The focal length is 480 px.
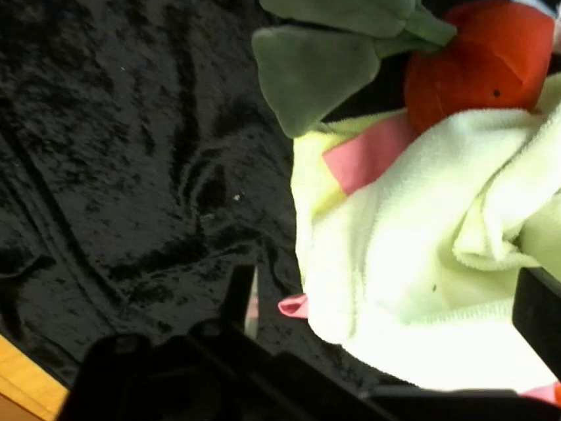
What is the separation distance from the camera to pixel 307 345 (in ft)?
1.436

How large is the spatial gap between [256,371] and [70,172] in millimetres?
330

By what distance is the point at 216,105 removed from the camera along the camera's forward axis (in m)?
0.341

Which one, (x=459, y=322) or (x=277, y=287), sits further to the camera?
(x=277, y=287)

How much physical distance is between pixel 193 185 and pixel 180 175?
1.2 cm

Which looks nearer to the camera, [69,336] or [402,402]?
[402,402]

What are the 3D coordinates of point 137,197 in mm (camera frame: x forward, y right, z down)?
(381, -112, -10)

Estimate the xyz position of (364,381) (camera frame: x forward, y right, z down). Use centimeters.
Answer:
(45.2, 8.0, 16.2)

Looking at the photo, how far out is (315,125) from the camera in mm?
314

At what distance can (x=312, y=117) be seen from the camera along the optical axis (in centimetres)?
28.5

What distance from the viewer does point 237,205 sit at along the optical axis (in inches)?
14.82

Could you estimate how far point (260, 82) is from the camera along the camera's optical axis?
0.296m

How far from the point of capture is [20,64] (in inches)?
13.38

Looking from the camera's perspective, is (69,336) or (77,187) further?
(69,336)

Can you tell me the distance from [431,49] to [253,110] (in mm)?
136

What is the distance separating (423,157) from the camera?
0.231 meters

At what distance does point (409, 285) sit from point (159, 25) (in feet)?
0.752

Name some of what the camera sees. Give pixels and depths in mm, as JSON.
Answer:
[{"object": "pink cloth", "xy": [370, 151], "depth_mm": 298}, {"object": "red toy", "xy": [479, 62], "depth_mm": 230}, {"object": "yellow cloth", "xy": [312, 168], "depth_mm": 313}, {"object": "black-draped table", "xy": [91, 142], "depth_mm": 363}, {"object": "cream-white cloth", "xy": [433, 241], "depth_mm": 231}]
